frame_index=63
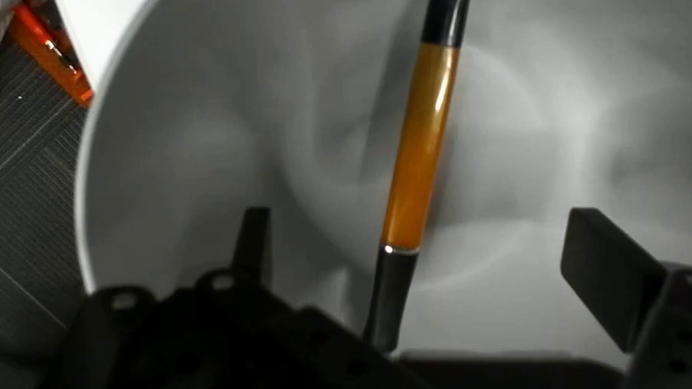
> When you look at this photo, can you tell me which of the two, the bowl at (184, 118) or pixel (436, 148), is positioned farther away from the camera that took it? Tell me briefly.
Pixel (436, 148) lies farther out.
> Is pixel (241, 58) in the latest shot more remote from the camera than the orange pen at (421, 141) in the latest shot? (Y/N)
N
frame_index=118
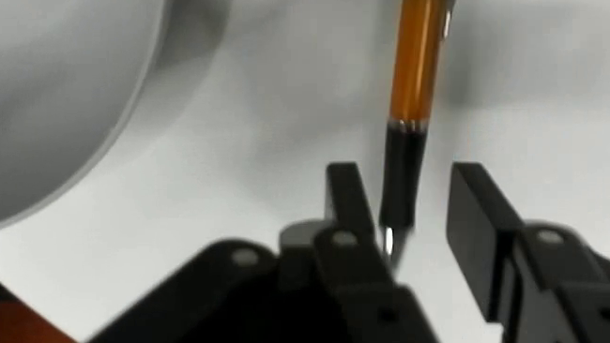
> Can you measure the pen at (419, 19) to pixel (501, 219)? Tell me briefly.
Straight line: 7.5cm.
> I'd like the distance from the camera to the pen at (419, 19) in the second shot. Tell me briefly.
Looks like 19.2cm.
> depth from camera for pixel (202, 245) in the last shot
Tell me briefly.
The camera is 25.3cm from pixel (202, 245) in the last shot.
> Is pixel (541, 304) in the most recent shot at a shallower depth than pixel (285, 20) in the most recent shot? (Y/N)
Y
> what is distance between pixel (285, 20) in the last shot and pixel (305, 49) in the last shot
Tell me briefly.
1.1cm or so.
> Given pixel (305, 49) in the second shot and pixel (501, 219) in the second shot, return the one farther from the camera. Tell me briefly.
Pixel (305, 49) in the second shot lies farther out.
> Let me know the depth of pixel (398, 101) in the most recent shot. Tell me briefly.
I'd estimate 20.2cm.
